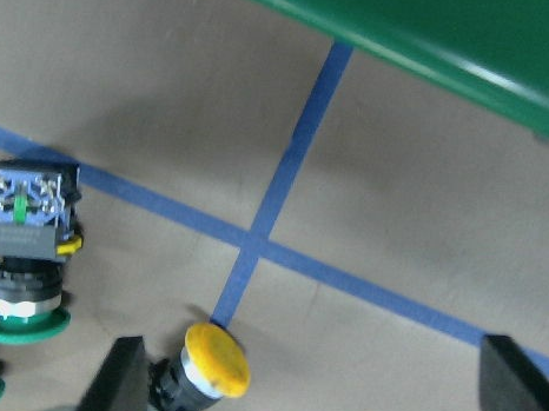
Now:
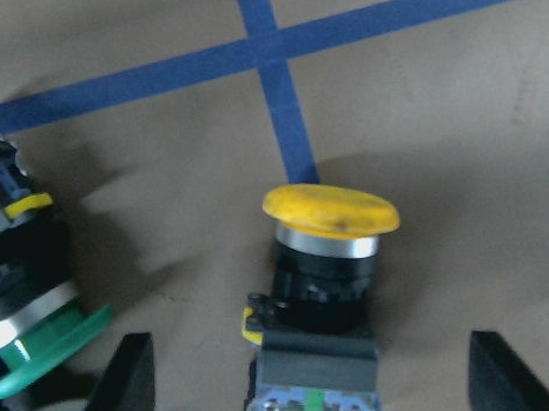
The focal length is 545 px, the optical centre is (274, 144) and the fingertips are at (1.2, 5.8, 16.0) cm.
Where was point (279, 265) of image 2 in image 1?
[171, 370]
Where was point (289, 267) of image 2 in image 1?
[174, 376]
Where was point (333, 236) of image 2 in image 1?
[205, 384]
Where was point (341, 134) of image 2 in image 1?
[256, 313]
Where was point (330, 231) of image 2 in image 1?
[205, 382]
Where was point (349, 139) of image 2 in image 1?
[259, 319]
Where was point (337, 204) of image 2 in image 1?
[221, 366]
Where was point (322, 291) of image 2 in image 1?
[181, 399]
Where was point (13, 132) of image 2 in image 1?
[86, 184]
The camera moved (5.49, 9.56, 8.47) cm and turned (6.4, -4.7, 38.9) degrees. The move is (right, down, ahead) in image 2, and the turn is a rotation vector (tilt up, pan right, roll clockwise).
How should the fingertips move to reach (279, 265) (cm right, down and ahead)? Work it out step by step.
Same point in image 1: (171, 370)
Lens distortion: small
Corrected for the turn = (171, 370) rotated by (-6.4, 4.7, -38.9) degrees = (403, 442)
Parallax in y = 442 - 265 = 177 px
Pixels from centre = 442 - 144 = 298 px
Depth = (focal length · move down - pixels from centre · move ahead) / parallax = (545 · 9.56 - 298 · 8.47) / 177 = (5210.2 - 2524.06) / 177 = 2686.14 / 177 = 15.2 cm
Right of the camera = (x - centre x) · depth / focal length = (279 - 274) · 15.2 / 545 = 0.1 cm
Down from the camera = (y - centre y) · depth / focal length = (265 - 144) · 15.2 / 545 = 3.4 cm
From the fingertips = (right, down, depth) - fingertips = (0.1, 3.4, 15.2) - (1.2, 5.8, 16.0) = (-1.1, -2.4, -0.8) cm
If I closed now, would that point be between the fingertips? no
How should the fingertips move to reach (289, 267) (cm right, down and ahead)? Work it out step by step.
Same point in image 1: (174, 376)
Lens distortion: small
Corrected for the turn = (174, 376) rotated by (-6.4, 4.7, -38.9) degrees = (409, 445)
Parallax in y = 445 - 267 = 178 px
Pixels from centre = 445 - 144 = 301 px
Depth = (focal length · move down - pixels from centre · move ahead) / parallax = (545 · 9.56 - 301 · 8.47) / 178 = (5210.2 - 2549.47) / 178 = 2660.73 / 178 = 14.9 cm
Right of the camera = (x - centre x) · depth / focal length = (289 - 274) · 14.9 / 545 = 0.4 cm
Down from the camera = (y - centre y) · depth / focal length = (267 - 144) · 14.9 / 545 = 3.4 cm
From the fingertips = (right, down, depth) - fingertips = (0.4, 3.4, 14.9) - (1.2, 5.8, 16.0) = (-0.8, -2.4, -1.1) cm
If I closed now, would that point be between the fingertips? no
